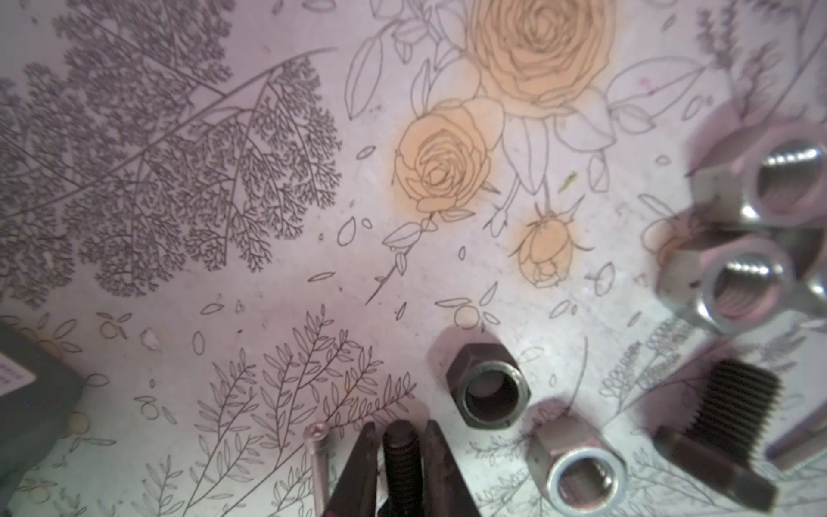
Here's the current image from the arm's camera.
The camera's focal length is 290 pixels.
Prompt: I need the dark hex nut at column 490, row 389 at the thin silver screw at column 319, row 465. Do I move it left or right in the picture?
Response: Left

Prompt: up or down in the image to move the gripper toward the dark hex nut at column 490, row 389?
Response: Up

